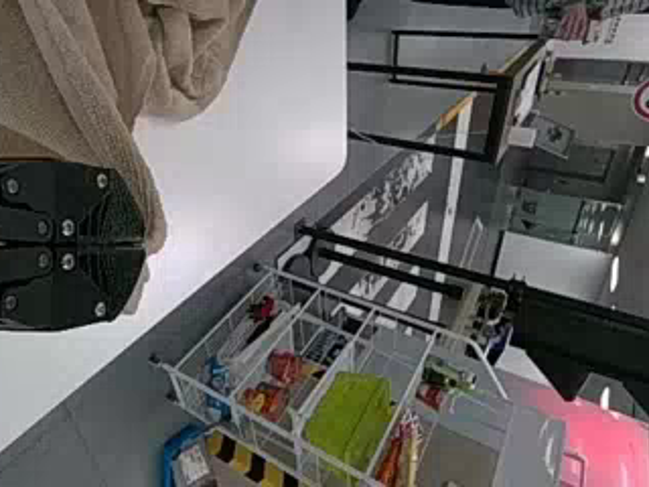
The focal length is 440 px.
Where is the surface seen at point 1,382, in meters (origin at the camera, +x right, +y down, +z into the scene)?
(-0.304, 0.131, 0.390)

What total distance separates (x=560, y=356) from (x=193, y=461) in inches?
65.89

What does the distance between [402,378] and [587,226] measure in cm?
1054.1

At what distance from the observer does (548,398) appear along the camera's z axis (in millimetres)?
2600

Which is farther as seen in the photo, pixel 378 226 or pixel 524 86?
pixel 378 226

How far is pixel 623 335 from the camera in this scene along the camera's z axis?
6.121ft

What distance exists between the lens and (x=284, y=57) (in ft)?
2.148

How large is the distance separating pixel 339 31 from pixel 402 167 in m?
3.047

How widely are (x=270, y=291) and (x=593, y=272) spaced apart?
1054.0cm

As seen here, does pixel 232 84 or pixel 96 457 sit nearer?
pixel 232 84

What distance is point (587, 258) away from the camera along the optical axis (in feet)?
35.388

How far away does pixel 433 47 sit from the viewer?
3.495m

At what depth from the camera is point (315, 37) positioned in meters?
0.710

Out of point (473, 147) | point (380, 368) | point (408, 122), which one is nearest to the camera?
point (380, 368)

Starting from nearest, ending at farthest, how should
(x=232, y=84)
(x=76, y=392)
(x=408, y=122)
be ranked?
(x=232, y=84), (x=76, y=392), (x=408, y=122)

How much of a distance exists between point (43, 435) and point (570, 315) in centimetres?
205.8

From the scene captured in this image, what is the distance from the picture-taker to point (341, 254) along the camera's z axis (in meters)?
2.669

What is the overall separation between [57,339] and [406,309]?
5.106 metres

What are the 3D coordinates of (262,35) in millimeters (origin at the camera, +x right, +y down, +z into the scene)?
(-86, -286, 596)

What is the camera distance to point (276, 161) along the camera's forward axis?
701 mm

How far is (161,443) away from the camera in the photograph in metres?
1.893

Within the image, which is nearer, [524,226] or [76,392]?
[76,392]

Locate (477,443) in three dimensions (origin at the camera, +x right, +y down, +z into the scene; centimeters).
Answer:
(75.3, 99.0, 223.3)
